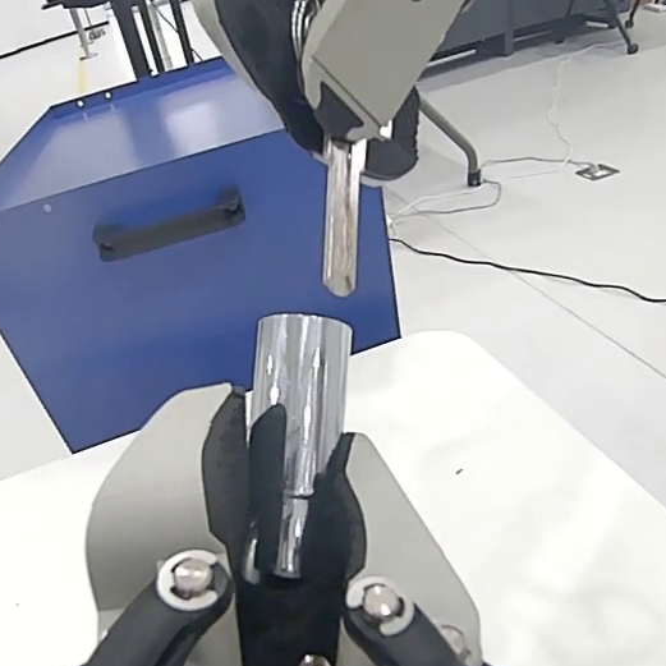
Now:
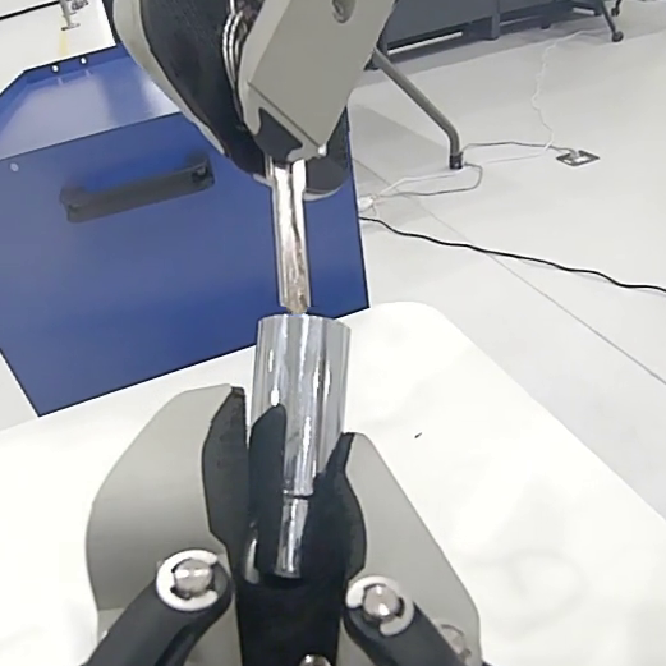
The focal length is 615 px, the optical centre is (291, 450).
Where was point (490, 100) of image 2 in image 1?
[506, 116]
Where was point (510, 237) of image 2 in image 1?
[532, 253]
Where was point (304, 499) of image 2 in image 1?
moved
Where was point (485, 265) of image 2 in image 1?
[508, 282]
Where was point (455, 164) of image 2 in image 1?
[474, 181]
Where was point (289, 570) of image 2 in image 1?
moved
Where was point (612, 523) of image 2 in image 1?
out of view
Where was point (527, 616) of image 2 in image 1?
[584, 664]
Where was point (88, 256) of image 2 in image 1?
[120, 293]
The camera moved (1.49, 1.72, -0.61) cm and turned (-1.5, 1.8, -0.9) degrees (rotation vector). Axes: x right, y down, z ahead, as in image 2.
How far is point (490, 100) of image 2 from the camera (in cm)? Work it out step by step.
In image 1: (506, 116)
Lens distortion: too large to triangulate
Depth by eye ≈ 307.3 cm
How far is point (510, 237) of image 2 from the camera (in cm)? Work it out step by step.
In image 1: (532, 253)
Lens distortion: small
Without the rotation = (532, 253) rotated by (1.5, -1.8, 0.9) degrees = (515, 241)
Parallax in x = 515 − 510 = 5 px, too small to triangulate
Depth by eye ≈ 200.3 cm
